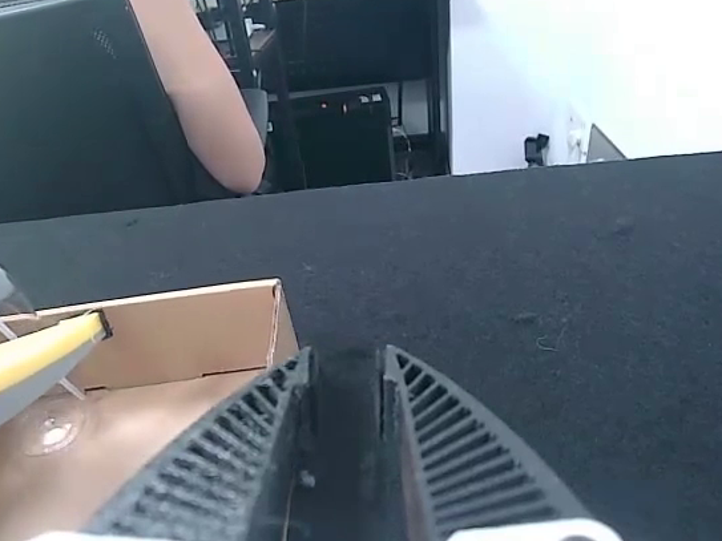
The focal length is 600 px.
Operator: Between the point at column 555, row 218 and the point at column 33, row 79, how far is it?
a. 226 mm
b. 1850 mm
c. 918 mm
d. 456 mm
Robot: d. 456 mm
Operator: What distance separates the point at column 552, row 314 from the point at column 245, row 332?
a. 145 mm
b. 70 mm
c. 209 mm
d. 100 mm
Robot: a. 145 mm
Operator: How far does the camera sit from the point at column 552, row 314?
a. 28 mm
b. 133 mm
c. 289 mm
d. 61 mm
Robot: c. 289 mm
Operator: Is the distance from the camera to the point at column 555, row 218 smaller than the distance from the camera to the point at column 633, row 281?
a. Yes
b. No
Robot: b. No
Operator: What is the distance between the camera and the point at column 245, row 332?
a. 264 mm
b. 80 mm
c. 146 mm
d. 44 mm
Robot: a. 264 mm
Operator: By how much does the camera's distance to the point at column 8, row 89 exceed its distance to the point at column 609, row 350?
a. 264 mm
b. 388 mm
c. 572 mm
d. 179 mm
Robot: a. 264 mm
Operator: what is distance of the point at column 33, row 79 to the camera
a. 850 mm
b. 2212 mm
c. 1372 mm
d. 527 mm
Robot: d. 527 mm
